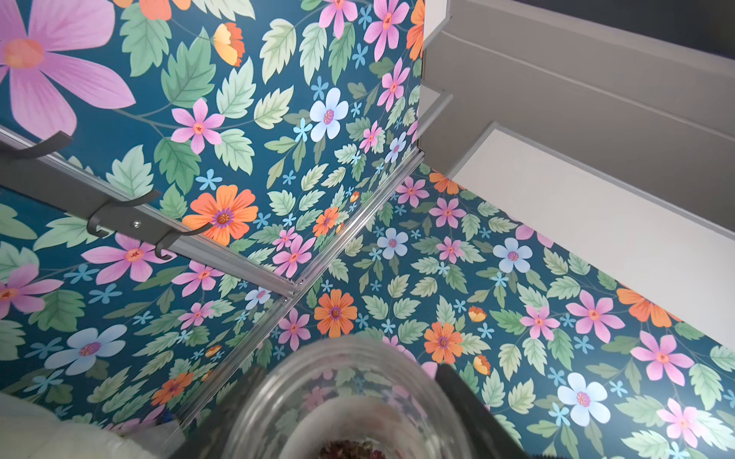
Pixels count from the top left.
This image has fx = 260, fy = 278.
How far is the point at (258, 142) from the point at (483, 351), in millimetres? I'd say 630 mm.
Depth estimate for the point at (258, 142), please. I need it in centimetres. That's 38.3 cm.
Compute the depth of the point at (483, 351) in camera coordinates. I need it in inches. Around 23.7 in.
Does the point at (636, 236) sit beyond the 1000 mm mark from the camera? nope
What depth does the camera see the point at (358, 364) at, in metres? Roughly 0.080 m.
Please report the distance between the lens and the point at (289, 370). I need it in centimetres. The depth is 8.0 cm.
